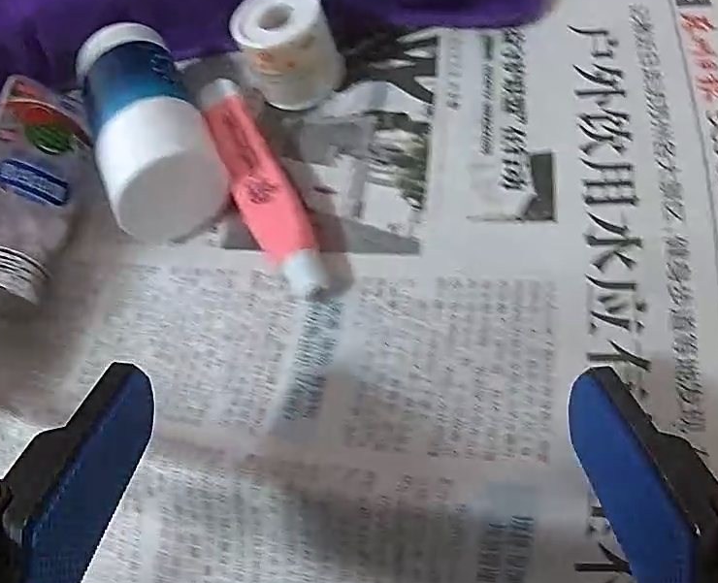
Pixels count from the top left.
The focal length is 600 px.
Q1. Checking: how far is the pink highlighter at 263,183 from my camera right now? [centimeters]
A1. About 16.4 centimeters from the camera.

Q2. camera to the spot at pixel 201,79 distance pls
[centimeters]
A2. Close to 20.4 centimeters.

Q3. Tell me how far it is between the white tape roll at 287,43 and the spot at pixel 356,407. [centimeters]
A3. That's roughly 10.4 centimeters.

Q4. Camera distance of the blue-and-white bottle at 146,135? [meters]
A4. 0.152 meters from the camera.

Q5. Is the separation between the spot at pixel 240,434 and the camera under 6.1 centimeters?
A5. No

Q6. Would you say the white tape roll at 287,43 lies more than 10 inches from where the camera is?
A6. No

